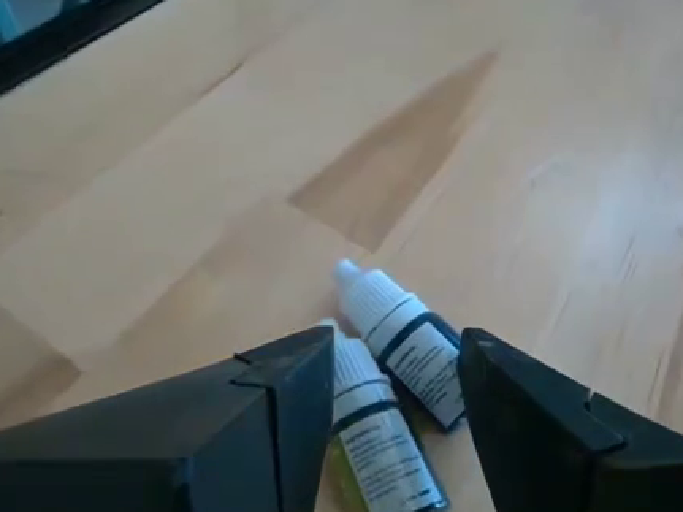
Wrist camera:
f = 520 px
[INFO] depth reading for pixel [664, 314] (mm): 113
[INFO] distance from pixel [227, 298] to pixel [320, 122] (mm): 52
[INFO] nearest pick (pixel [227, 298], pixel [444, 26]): pixel [227, 298]
